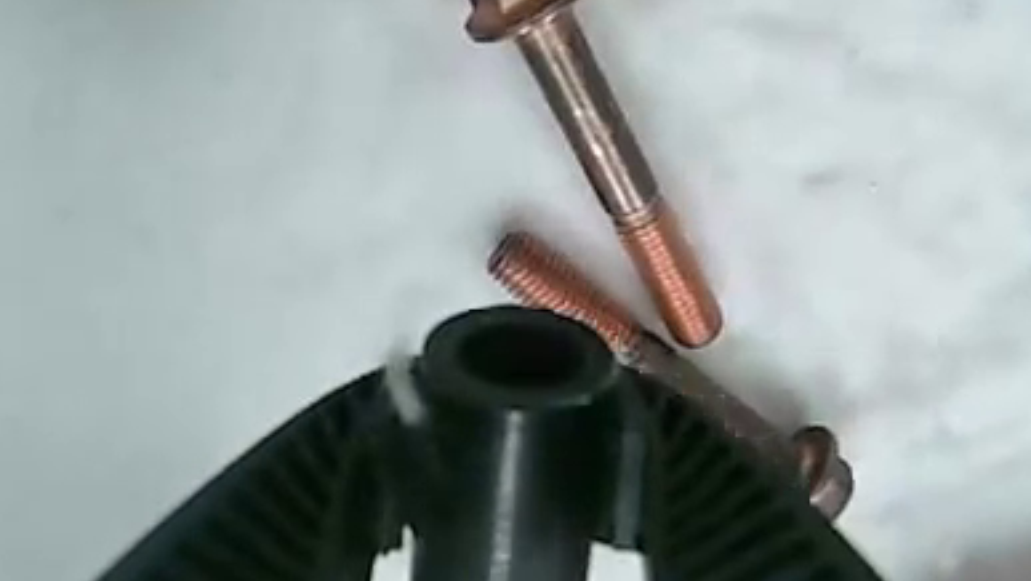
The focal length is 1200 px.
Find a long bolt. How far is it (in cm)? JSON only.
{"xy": [526, 265], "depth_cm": 19.3}
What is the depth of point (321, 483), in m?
0.11
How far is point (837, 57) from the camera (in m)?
0.18
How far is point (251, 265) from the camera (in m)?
0.21
